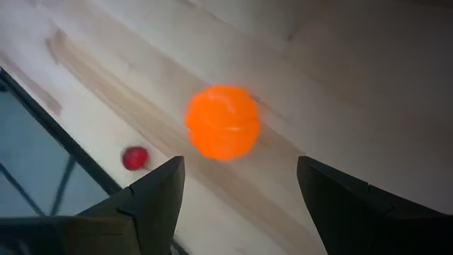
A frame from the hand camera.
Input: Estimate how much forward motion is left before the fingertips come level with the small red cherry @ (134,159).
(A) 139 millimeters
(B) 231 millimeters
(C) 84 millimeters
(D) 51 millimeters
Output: C
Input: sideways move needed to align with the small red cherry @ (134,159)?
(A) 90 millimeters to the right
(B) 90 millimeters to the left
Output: B
